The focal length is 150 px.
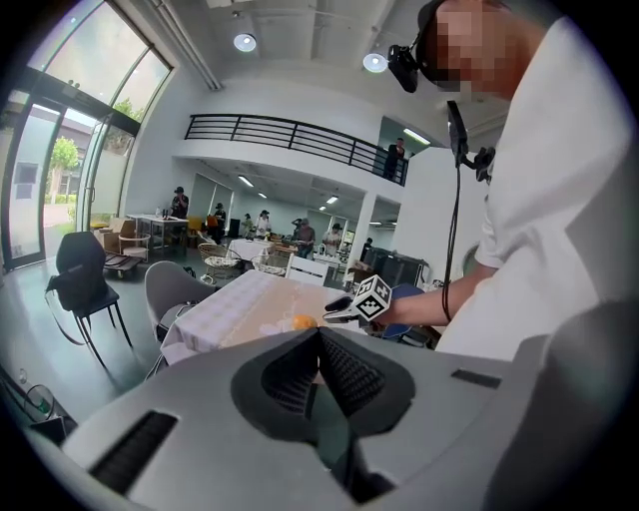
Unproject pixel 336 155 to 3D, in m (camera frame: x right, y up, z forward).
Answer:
(0.431, 2.432, 3.268)

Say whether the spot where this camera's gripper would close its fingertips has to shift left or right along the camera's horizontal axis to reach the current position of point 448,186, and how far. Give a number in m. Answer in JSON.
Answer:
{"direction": "right", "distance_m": 2.347}

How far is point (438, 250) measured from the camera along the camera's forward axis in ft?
7.274

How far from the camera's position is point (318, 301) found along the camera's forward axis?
0.803 m

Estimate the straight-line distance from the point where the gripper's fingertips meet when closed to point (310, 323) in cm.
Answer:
42.7

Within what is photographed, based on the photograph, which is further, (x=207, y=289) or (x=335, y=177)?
(x=335, y=177)

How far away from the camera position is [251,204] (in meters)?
6.463

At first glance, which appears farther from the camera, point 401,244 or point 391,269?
point 401,244

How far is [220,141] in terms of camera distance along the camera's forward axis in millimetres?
2724

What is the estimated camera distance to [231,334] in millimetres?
404

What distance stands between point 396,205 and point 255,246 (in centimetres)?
374.5

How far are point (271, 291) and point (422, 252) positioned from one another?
2914 millimetres

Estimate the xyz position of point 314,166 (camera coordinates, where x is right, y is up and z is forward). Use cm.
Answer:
(-12.0, 201.4, 312.8)

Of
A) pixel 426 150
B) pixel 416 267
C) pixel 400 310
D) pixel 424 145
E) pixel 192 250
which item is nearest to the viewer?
pixel 400 310

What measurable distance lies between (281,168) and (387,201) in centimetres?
279.1

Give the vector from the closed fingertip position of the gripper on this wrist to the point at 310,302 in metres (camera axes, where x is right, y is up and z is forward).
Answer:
(-0.057, -0.202, 0.659)

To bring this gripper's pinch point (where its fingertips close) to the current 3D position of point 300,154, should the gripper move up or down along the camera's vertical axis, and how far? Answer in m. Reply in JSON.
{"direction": "up", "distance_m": 2.341}

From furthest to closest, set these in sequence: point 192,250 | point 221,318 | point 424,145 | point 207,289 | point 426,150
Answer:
1. point 424,145
2. point 192,250
3. point 426,150
4. point 207,289
5. point 221,318

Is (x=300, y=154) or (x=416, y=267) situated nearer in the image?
(x=416, y=267)

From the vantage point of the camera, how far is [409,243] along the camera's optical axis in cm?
300.2

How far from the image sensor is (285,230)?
6.935 m

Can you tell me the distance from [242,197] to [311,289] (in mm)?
7127

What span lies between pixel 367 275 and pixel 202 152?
4.715 m

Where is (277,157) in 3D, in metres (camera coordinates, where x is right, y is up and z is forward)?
(-0.954, 2.209, 2.990)

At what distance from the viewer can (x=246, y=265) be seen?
2.910m

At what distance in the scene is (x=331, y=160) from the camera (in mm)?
3148

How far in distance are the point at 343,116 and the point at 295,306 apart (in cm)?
465.4
